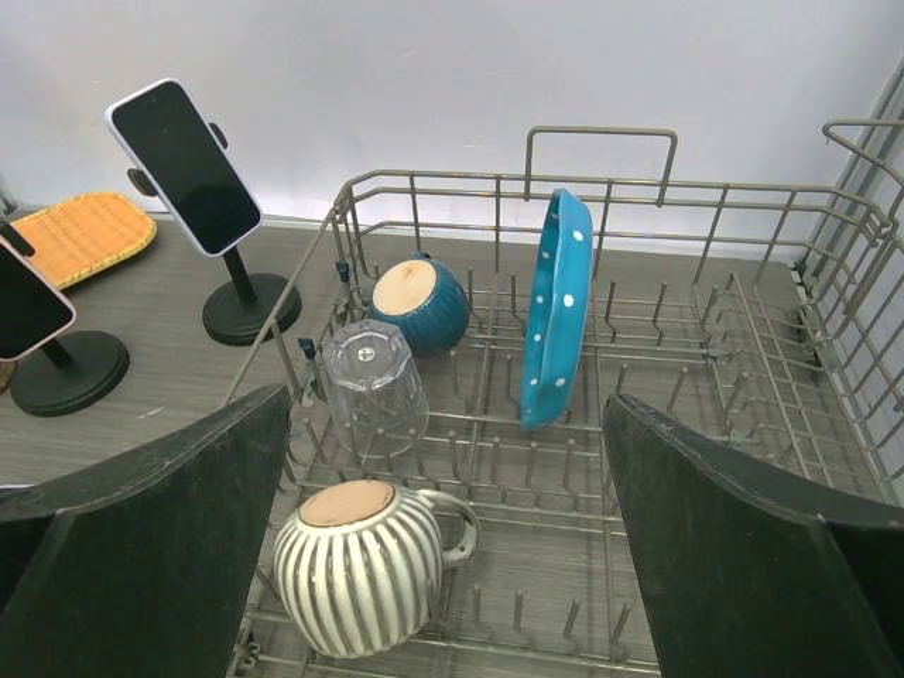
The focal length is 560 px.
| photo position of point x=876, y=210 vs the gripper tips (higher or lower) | Higher |
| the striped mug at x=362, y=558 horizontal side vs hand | Left |
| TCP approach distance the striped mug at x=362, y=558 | 0.7 in |
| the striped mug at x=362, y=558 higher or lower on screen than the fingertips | Lower |
